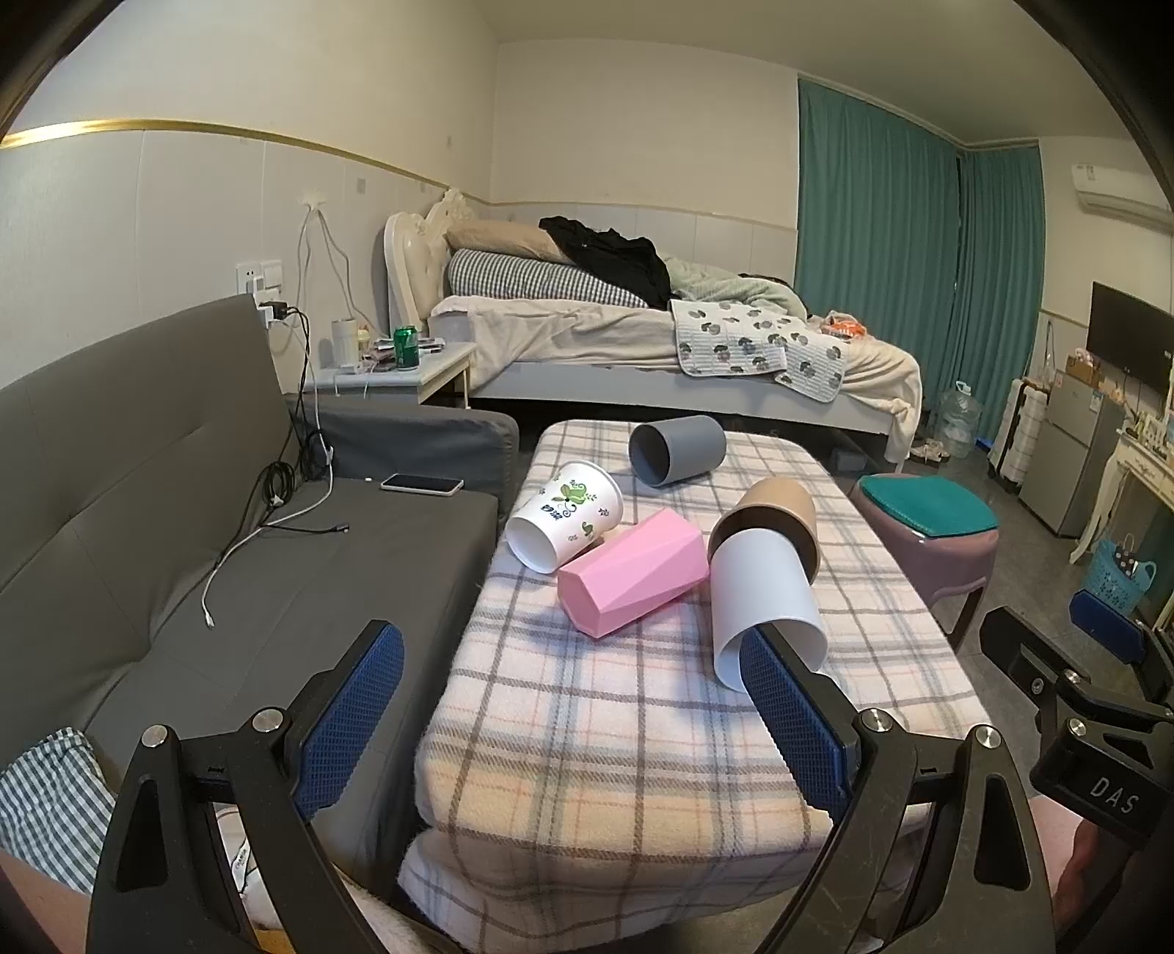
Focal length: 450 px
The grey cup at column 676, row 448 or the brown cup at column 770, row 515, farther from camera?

The grey cup

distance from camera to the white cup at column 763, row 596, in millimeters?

Approximately 241 millimeters

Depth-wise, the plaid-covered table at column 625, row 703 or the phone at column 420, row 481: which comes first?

The plaid-covered table

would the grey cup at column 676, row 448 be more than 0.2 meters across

No

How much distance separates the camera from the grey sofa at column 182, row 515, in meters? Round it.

Approximately 0.55 meters

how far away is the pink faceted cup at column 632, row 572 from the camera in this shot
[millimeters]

Approximately 289 millimeters

